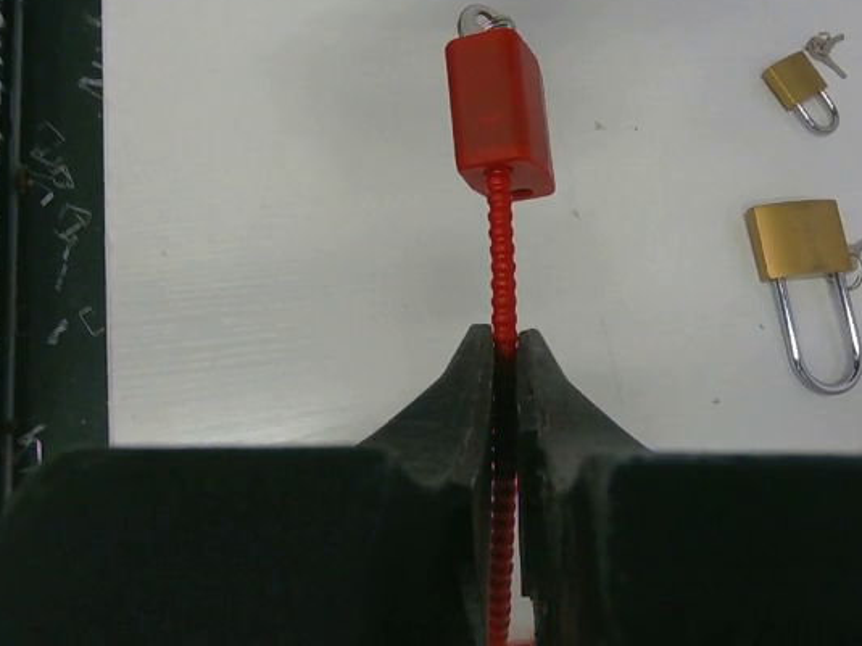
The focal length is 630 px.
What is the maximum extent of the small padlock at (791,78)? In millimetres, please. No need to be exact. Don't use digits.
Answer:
fifty-eight millimetres
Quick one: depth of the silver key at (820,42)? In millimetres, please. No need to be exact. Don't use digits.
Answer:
four hundred forty-six millimetres
